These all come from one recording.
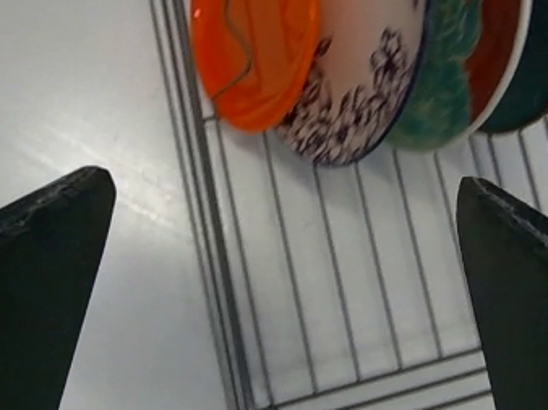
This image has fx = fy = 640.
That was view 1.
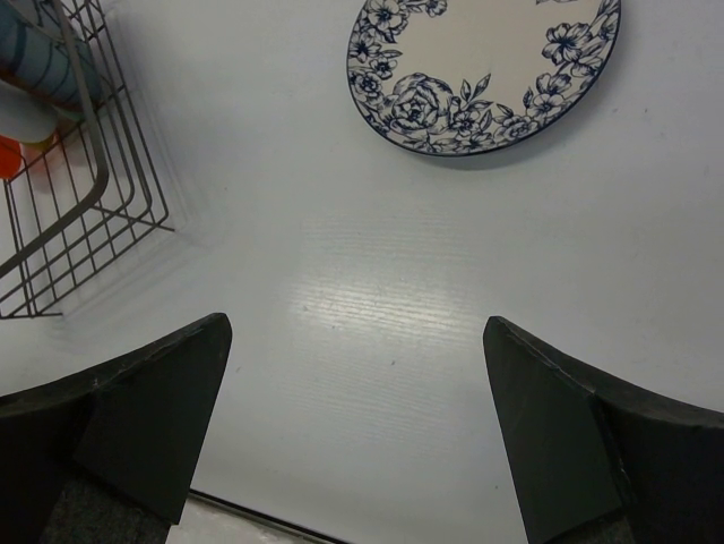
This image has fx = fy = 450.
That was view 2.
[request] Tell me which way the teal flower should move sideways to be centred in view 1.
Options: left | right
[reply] left
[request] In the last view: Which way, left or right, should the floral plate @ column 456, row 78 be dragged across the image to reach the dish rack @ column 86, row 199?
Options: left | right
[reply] left
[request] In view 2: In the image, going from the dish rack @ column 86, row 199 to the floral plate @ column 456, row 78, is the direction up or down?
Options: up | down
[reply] up
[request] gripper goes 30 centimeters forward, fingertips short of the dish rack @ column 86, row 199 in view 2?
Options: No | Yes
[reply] No
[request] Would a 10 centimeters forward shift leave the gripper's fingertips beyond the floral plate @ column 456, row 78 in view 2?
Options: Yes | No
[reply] No
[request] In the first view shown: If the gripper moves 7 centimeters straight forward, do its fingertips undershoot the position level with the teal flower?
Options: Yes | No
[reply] Yes
